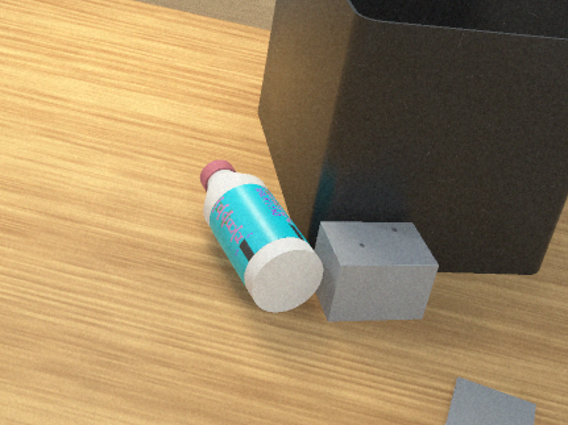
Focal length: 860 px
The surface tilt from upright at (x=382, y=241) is 90 deg.
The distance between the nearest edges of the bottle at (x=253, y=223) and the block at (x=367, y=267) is 0.2 in.
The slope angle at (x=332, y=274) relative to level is 89 deg.
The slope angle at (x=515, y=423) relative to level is 0 deg.
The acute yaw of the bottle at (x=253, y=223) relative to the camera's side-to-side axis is 66 deg.
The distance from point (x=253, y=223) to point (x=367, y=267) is 3.5 in.
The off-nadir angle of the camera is 58 deg.
